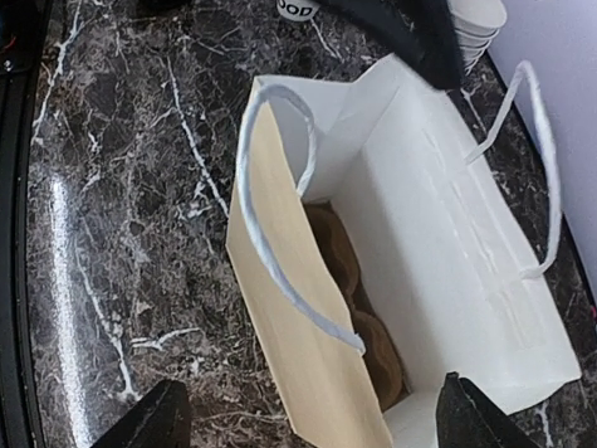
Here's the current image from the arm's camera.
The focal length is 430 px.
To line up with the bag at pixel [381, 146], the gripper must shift right.
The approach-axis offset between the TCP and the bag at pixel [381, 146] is 236 millimetres.
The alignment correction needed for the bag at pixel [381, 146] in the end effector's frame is 50 millimetres to the right and 24 millimetres down.
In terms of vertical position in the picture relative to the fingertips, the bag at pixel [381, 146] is further up.
